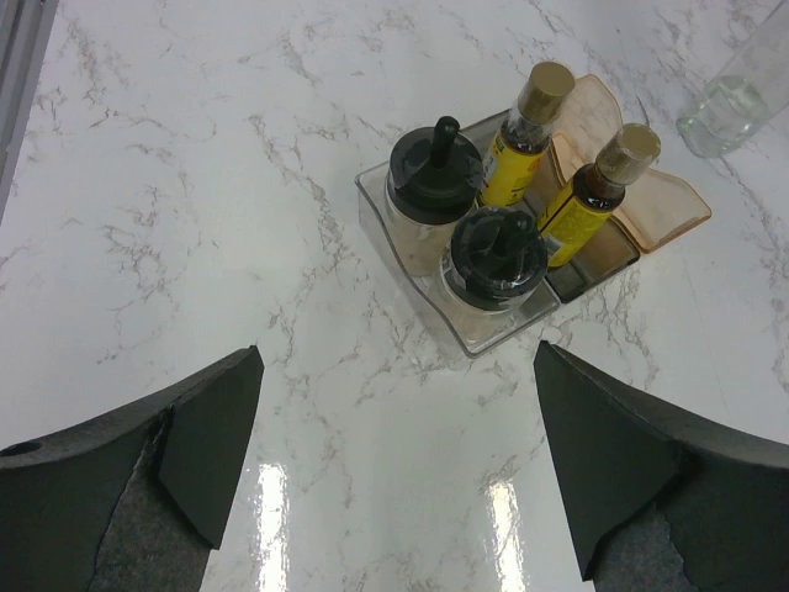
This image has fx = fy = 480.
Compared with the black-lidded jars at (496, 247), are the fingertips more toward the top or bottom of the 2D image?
bottom
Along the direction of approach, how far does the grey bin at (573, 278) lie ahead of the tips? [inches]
7.9 in
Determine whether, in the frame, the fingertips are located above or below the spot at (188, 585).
above
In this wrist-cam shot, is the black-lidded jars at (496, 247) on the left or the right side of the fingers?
right
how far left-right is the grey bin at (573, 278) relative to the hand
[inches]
6.0 in to the right
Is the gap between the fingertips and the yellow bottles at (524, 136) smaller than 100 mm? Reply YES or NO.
NO
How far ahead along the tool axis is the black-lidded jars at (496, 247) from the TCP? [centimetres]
12.8 cm
